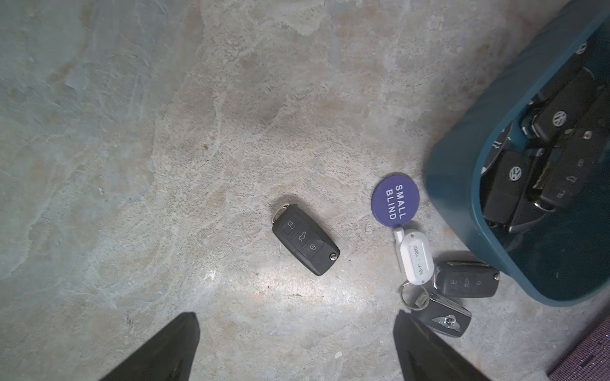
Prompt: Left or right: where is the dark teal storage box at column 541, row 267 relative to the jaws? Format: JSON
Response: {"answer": "right"}

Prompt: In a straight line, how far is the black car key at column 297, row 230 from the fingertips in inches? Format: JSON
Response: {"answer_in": 3.6}

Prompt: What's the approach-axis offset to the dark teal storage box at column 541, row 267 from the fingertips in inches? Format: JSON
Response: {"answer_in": 3.3}

